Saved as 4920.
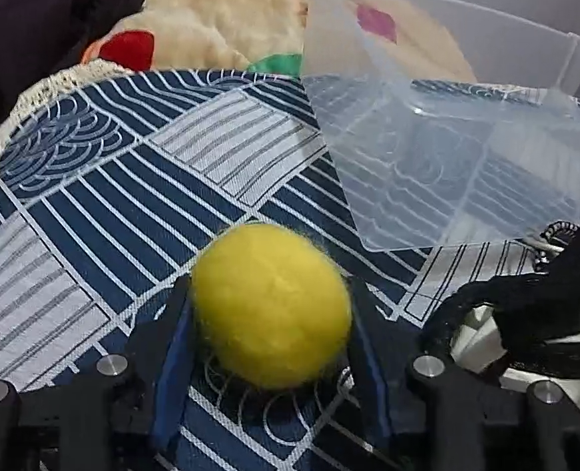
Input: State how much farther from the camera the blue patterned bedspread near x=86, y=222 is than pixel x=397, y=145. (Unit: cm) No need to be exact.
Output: 3
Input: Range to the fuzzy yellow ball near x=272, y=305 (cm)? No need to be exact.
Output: 10
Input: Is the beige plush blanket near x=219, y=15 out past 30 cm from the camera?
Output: yes
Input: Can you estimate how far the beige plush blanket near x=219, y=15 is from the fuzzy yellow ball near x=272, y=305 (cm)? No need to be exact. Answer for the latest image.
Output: 62
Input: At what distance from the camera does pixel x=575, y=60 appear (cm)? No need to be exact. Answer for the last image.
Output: 27
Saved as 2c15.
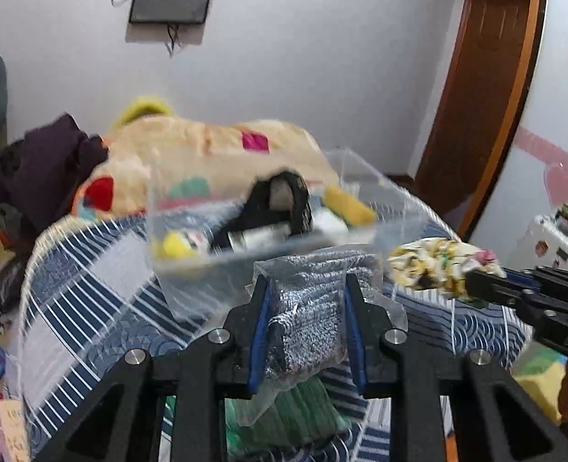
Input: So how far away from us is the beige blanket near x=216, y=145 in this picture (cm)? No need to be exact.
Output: 75
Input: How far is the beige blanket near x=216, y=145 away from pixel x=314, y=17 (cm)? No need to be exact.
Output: 120
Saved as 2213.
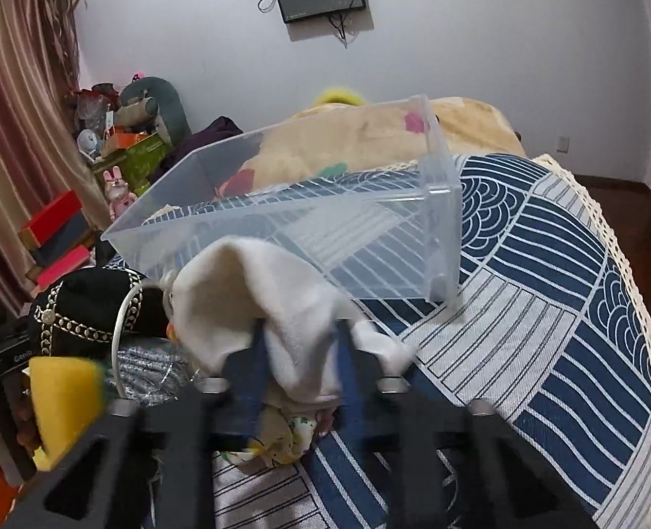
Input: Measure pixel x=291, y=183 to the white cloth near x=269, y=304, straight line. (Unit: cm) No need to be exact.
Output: 24
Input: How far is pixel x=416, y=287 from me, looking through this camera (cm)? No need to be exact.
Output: 16
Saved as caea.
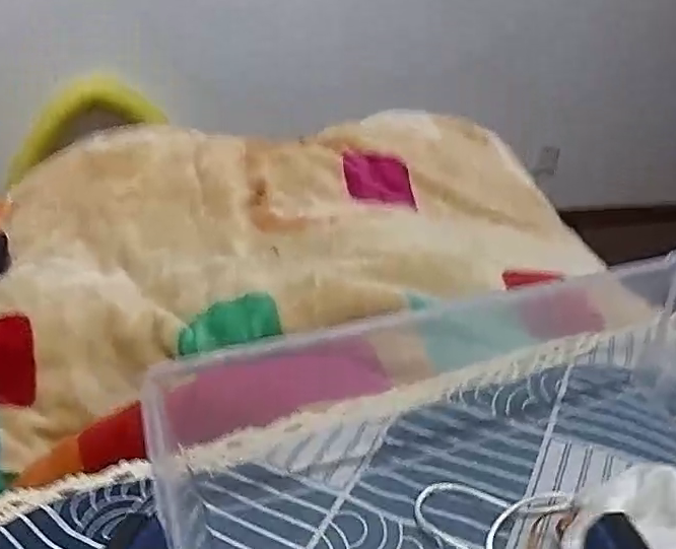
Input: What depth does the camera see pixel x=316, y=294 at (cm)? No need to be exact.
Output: 56
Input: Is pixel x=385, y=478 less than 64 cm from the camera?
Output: yes
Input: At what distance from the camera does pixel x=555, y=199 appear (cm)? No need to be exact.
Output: 197
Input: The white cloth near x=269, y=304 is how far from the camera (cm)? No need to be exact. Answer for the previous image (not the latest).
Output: 10
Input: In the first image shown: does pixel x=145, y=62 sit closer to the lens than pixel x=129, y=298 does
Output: no
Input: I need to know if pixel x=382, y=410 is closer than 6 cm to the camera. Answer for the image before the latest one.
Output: no
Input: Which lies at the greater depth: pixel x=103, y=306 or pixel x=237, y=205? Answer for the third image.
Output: pixel x=237, y=205
